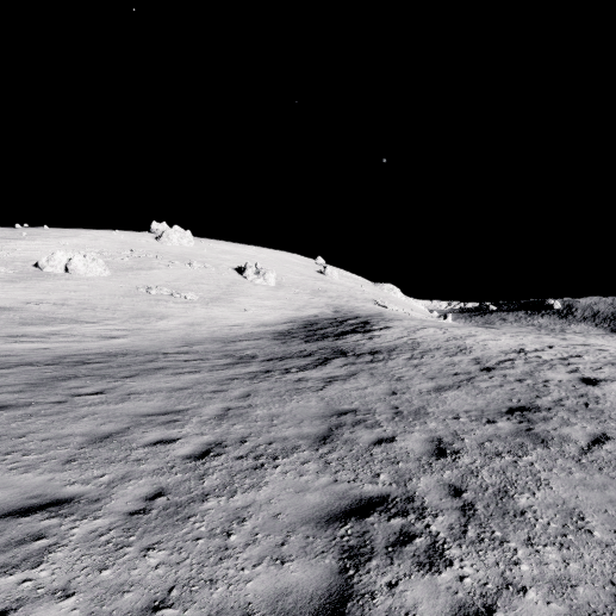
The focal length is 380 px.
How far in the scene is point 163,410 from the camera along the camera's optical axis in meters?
9.38

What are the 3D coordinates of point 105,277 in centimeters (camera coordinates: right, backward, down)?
(-2412, -4666, -375)

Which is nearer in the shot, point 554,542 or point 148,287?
point 554,542

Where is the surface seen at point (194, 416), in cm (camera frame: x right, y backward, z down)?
(-257, -895, 247)

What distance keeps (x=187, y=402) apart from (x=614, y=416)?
1011cm

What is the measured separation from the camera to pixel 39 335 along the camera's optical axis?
24.5 m

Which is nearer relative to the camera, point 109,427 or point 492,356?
point 109,427

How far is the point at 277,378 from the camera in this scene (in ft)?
43.4

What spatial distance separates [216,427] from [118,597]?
4.65 metres

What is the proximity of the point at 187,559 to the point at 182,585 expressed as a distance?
365 mm

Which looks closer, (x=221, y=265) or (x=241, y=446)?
(x=241, y=446)

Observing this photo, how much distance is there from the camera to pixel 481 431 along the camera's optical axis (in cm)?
762

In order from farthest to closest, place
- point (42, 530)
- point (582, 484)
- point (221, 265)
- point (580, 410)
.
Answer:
point (221, 265) → point (580, 410) → point (582, 484) → point (42, 530)

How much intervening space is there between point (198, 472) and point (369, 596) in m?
3.42

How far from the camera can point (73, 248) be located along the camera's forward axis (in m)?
57.5

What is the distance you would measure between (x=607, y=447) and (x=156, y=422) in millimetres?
8769

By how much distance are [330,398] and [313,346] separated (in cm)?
1116

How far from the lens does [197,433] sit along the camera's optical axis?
310 inches

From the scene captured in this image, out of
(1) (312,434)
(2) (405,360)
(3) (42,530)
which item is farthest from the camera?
(2) (405,360)

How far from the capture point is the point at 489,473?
5825 millimetres

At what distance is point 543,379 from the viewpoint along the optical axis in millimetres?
11962

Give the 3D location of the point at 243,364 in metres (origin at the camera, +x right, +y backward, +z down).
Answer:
(-2.67, -16.24, 2.33)

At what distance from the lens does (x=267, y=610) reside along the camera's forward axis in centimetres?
340
